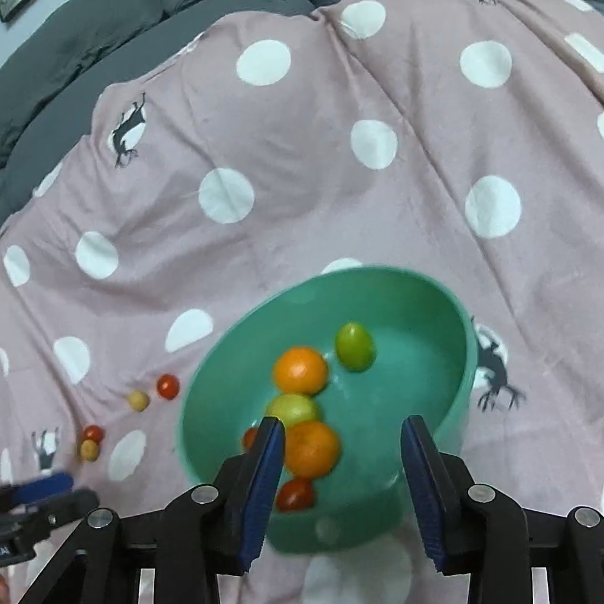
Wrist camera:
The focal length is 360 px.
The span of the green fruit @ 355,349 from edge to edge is 1.3in.
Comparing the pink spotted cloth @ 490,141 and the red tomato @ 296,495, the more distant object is the pink spotted cloth.
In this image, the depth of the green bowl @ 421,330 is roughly 11.0in.
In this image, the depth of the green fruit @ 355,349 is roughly 11.5in.
